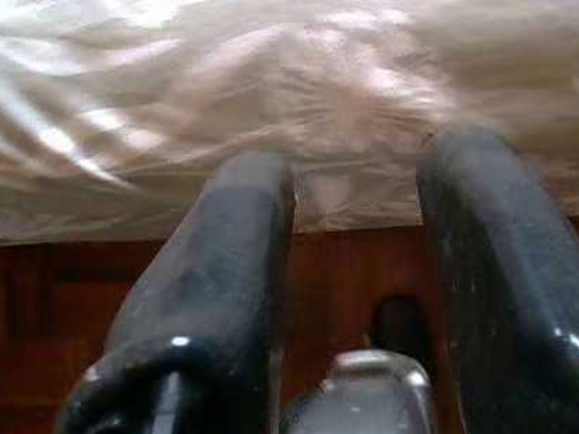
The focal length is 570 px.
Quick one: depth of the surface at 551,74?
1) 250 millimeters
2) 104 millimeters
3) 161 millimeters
1)
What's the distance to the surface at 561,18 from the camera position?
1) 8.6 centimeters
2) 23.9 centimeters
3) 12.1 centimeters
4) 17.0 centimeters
2)
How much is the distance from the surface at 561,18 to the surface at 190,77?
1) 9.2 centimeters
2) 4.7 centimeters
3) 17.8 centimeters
3)
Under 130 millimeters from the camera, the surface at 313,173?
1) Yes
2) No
2)
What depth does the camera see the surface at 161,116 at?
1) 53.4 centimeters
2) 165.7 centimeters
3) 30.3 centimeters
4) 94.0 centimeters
3)
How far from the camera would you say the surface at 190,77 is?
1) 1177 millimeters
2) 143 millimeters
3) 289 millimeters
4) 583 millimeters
3)
